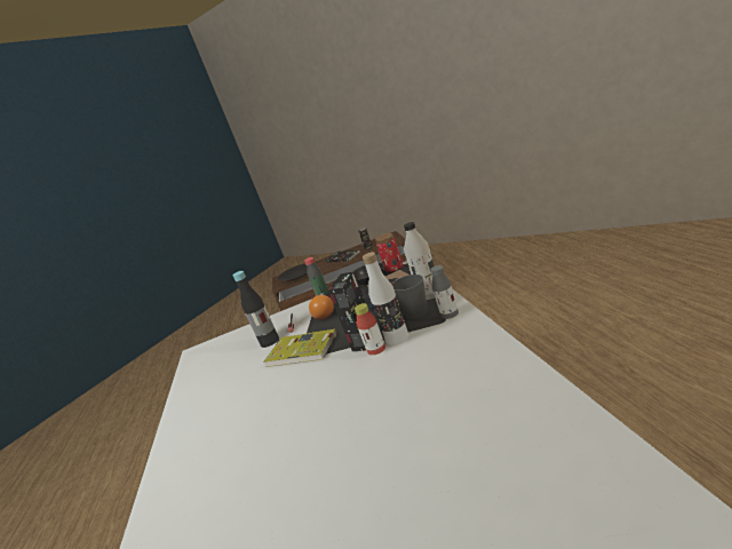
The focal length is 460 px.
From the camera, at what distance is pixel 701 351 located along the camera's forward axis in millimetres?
1913

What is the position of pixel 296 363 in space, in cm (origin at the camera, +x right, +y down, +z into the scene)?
(-18.0, 23.0, 118.6)

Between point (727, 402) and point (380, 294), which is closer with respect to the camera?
point (380, 294)

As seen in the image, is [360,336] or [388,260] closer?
[360,336]

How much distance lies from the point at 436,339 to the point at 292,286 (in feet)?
5.607

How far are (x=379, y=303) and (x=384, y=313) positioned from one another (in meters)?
0.030

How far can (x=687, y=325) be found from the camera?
2.085 metres

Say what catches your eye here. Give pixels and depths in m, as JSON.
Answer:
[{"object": "cup", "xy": [411, 296], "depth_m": 1.159}, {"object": "bottle", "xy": [370, 331], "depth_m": 1.079}, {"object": "box", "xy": [347, 305], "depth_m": 1.087}]

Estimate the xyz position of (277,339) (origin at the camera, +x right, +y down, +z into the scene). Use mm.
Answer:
(-261, 190, 1346)

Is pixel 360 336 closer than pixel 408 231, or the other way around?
pixel 360 336

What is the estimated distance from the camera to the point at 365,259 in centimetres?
104.6

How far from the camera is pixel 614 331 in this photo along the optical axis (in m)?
2.212

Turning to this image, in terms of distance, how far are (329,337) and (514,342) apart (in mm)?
480

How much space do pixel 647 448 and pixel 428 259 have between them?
69.8cm

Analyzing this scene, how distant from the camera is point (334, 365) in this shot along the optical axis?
112.0cm

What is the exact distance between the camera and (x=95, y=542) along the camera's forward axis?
2.033 m

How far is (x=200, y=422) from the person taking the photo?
107.9 centimetres

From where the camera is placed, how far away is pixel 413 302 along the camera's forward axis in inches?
45.99
